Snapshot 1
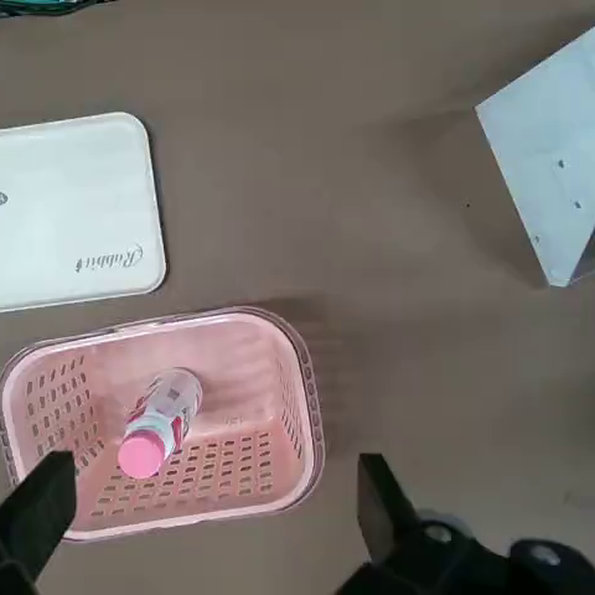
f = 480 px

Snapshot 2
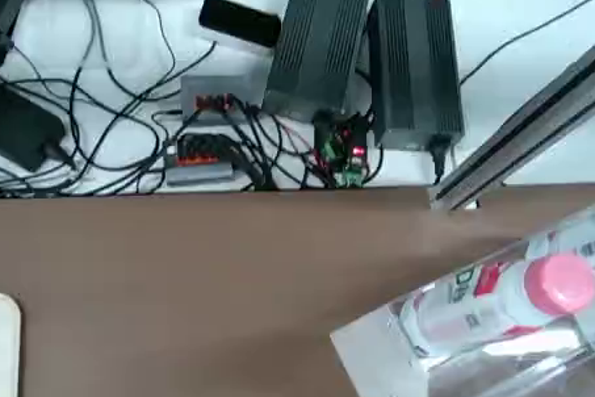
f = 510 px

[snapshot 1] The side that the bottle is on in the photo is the left.
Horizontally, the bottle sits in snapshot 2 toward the right.
